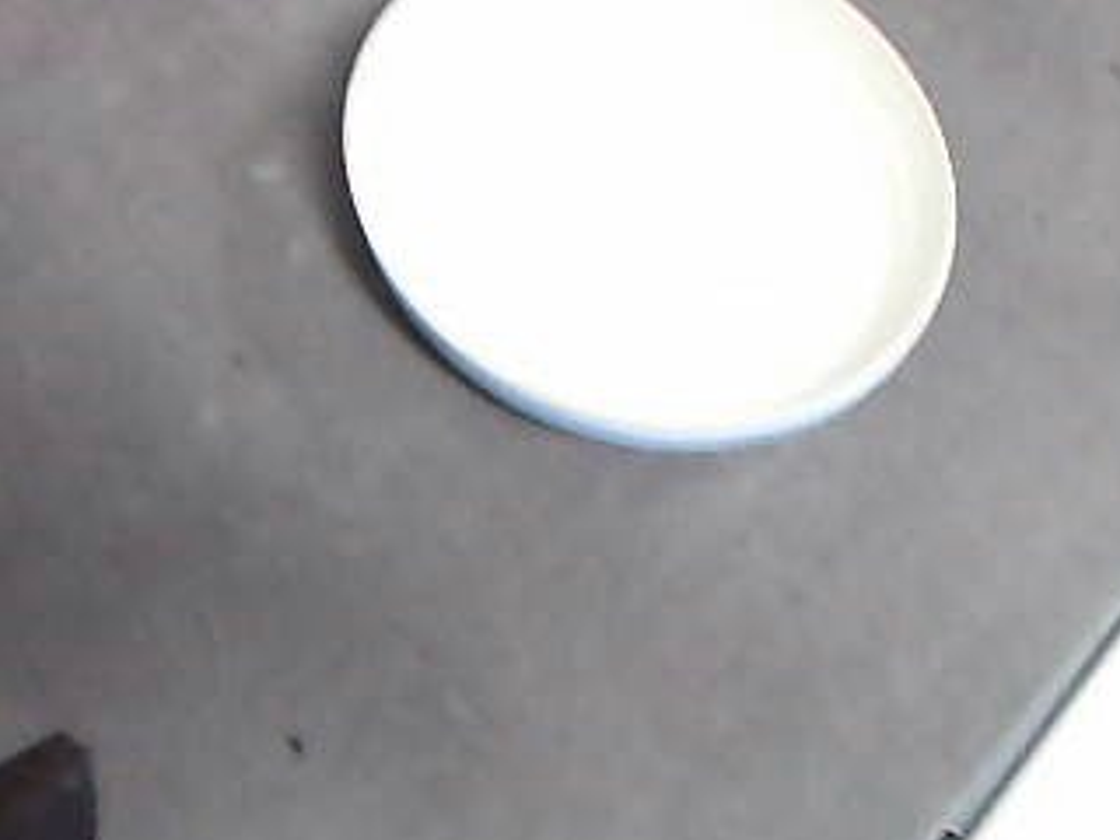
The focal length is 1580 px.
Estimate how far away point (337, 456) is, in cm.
48.6
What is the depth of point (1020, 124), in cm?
59.8
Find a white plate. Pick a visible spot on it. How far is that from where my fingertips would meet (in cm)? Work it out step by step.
Where the fingertips would meet: pixel (700, 771), depth ≈ 12.3 cm
White plate: pixel (656, 197), depth ≈ 53.9 cm
Forward = object depth − fingertip depth = 53.9 − 12.3 = 41.6 cm
Right of the fingertips ≈ -1.2 cm
Down from the fingertips ≈ -9.5 cm
Straight-line distance = √(forward² + right² + down²) = √(41.6² + (-1.2)² + (-9.5)²) = 42.7 cm
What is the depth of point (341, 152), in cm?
53.4
